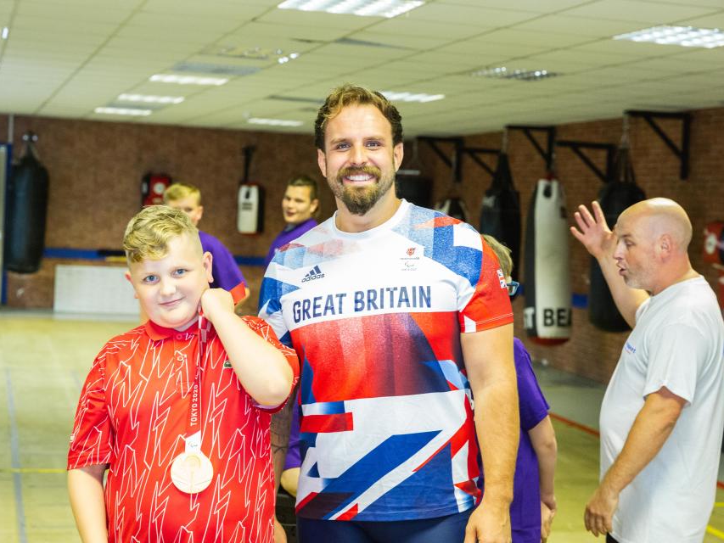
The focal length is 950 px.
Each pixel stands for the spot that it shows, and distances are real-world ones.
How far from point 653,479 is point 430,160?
41.8 feet

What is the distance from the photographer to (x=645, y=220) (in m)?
2.68

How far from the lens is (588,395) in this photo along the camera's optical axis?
31.0 ft

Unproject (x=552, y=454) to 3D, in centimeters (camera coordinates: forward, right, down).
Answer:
(266, 53, 51)

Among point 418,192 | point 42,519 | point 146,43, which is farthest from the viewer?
point 418,192

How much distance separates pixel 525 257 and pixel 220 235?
648 centimetres

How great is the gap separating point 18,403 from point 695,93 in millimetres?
6240

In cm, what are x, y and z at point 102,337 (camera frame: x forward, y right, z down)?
(1181, -325, 82)

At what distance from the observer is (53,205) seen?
14.3 metres

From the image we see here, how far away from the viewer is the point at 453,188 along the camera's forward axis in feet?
42.6

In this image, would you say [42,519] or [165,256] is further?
[42,519]

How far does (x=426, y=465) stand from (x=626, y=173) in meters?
7.65

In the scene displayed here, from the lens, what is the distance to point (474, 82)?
8.16 metres

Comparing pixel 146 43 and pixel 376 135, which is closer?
pixel 376 135

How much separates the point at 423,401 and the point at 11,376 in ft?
25.2

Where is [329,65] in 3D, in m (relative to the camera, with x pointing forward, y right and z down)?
(7.60, -0.26, -1.65)

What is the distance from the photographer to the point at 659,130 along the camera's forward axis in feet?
30.7

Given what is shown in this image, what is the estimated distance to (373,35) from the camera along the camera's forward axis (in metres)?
6.19

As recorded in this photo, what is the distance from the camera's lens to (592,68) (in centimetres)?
708

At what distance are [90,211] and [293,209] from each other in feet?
32.4

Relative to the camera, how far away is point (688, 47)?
6010 millimetres

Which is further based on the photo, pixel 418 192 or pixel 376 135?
pixel 418 192

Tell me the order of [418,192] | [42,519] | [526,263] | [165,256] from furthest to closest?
[418,192] > [526,263] > [42,519] > [165,256]
